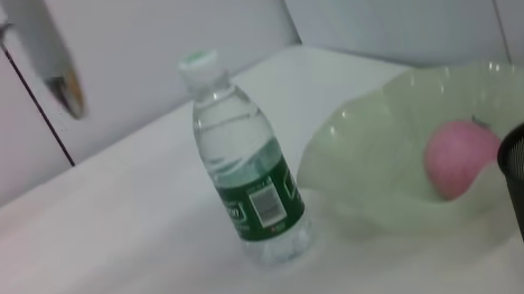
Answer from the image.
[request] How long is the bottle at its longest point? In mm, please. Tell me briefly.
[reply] 180 millimeters.
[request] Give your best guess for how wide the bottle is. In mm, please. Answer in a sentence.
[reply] It measures about 57 millimeters.
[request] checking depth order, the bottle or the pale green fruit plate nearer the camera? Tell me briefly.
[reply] The bottle, it seems.
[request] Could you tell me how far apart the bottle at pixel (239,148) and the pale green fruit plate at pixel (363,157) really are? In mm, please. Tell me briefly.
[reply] Roughly 142 millimeters.
